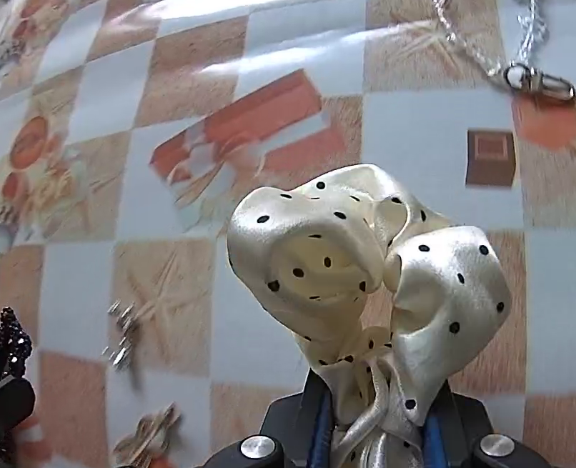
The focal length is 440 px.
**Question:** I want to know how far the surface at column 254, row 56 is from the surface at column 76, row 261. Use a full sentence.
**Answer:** Between the surface at column 254, row 56 and the surface at column 76, row 261, the distance is 0.150 m.

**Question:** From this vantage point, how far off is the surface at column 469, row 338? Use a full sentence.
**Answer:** The photo places the surface at column 469, row 338 at a depth of 0.085 m.

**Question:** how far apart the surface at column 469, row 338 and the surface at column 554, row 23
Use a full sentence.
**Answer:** The distance of the surface at column 469, row 338 from the surface at column 554, row 23 is about 0.169 m.

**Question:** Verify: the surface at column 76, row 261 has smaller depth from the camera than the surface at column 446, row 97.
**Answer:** no

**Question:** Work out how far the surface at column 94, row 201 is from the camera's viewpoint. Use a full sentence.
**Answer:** From the viewpoint of this photo, the surface at column 94, row 201 is 0.239 m away.

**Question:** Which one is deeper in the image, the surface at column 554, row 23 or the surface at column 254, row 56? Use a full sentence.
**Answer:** Comparing the surface at column 554, row 23 and the surface at column 254, row 56, the more distant object is the surface at column 254, row 56.

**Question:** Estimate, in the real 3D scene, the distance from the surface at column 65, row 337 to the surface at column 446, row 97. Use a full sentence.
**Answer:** The surface at column 65, row 337 and the surface at column 446, row 97 sit about 0.236 m from each other.

